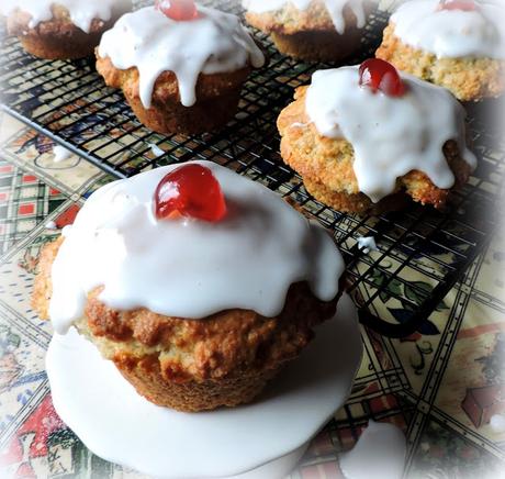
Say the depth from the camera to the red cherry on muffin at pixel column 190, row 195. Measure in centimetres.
The red cherry on muffin at pixel column 190, row 195 has a depth from the camera of 24.8 cm.
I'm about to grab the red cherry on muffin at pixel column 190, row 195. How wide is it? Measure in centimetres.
The estimated width of the red cherry on muffin at pixel column 190, row 195 is 1.9 cm.
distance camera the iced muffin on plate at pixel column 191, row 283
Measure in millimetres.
The depth of the iced muffin on plate at pixel column 191, row 283 is 241 mm.
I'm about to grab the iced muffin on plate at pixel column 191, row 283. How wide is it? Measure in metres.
The true width of the iced muffin on plate at pixel column 191, row 283 is 0.083 m.
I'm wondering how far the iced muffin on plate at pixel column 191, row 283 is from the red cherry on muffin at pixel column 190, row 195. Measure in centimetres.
The vector from the red cherry on muffin at pixel column 190, row 195 to the iced muffin on plate at pixel column 191, row 283 has a length of 2.5 cm.
